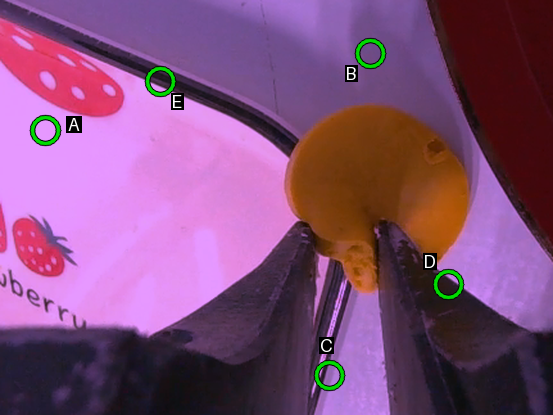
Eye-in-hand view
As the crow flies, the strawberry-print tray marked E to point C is 13cm.
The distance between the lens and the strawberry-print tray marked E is 17cm.
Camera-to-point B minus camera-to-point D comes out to 5cm.
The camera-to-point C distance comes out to 22cm.
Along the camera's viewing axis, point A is 23cm out.
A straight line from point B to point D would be 8cm long.
